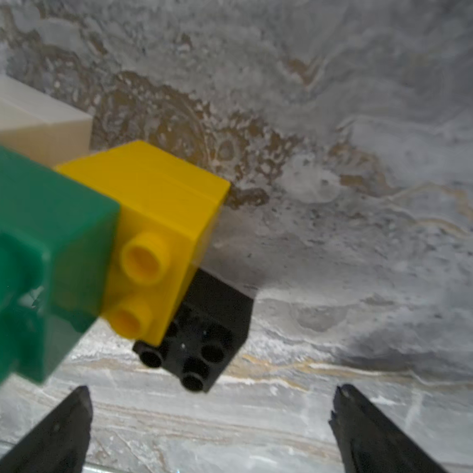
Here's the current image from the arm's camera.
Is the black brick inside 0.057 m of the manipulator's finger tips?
yes
